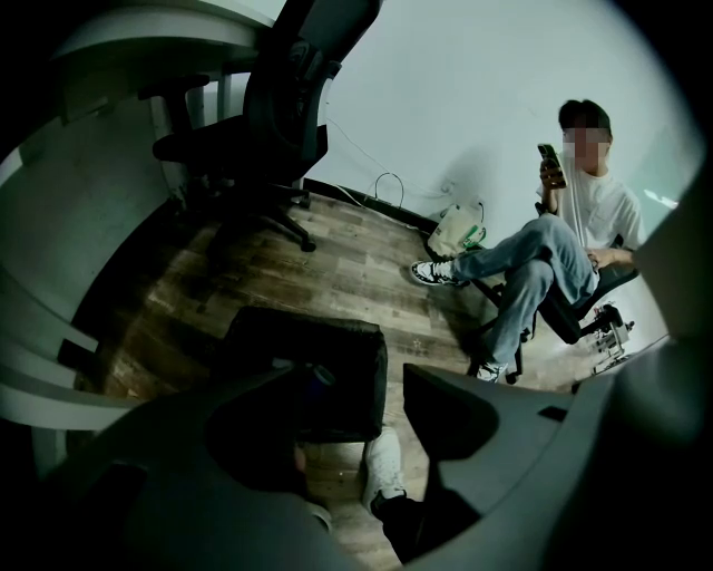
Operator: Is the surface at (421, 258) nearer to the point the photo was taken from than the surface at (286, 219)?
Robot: no
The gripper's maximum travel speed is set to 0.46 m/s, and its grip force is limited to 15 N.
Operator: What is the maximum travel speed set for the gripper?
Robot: The maximum travel speed is set to 0.46 m/s.
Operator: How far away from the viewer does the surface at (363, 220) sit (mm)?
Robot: 1030 mm
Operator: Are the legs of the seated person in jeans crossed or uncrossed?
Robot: Crossed
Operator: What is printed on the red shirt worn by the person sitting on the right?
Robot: The shirt is white, not red.
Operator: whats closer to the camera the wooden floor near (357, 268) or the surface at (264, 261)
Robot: the surface at (264, 261)
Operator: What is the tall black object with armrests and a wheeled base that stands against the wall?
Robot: An office chair
